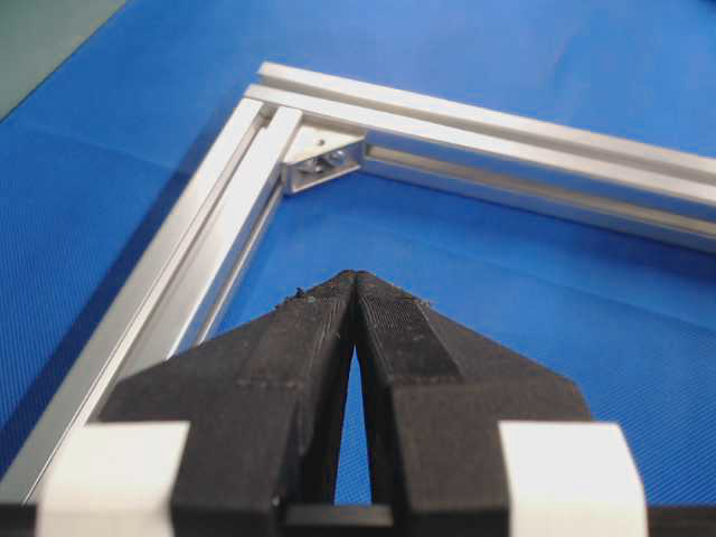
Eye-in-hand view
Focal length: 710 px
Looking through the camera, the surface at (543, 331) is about 27.8 cm away.
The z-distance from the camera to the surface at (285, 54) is 38.8 cm.
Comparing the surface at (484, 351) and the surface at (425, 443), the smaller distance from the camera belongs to the surface at (425, 443).
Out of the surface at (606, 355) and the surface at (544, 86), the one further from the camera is the surface at (544, 86).
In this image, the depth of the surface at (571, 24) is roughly 42.3 cm.
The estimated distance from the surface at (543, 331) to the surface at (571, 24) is 23.0 cm.
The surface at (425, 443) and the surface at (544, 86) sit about 34.8 cm from each other.
